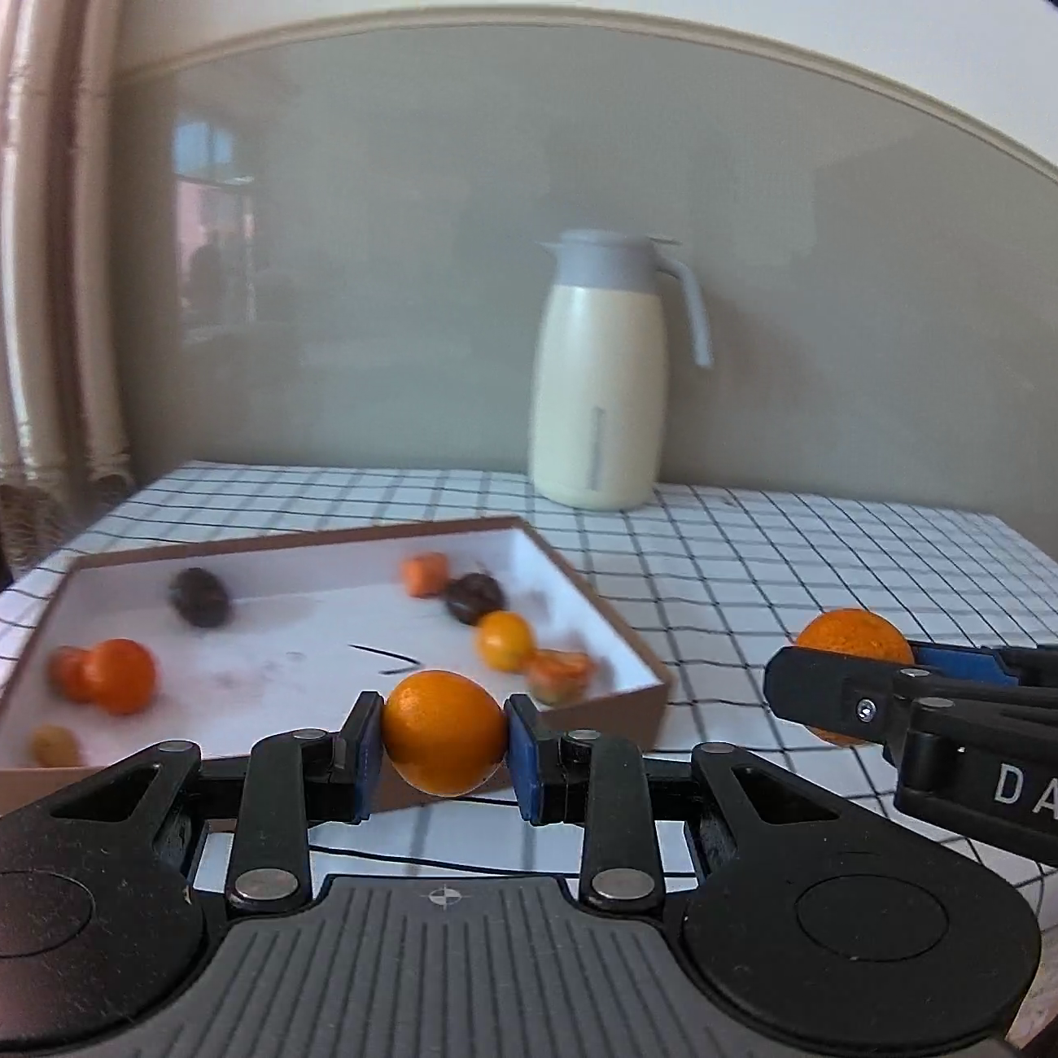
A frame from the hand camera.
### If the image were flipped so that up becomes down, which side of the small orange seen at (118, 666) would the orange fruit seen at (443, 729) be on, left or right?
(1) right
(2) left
1

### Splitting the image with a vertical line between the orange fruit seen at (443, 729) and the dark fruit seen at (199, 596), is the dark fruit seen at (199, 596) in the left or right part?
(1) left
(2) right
1

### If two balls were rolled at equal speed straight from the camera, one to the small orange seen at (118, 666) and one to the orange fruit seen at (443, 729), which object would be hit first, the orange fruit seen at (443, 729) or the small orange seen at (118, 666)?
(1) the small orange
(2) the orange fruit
2

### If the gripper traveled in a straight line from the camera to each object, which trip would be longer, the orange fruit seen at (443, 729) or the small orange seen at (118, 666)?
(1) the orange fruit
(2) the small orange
2

